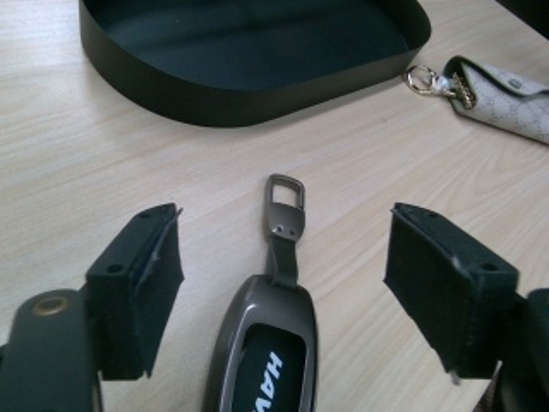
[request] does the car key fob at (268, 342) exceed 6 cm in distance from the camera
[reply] yes
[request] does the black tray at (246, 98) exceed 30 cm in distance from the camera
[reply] no
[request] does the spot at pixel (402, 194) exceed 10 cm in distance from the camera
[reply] yes
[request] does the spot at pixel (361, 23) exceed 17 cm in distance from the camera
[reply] yes
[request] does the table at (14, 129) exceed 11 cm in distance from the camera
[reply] yes
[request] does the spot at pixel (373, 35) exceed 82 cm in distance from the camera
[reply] no
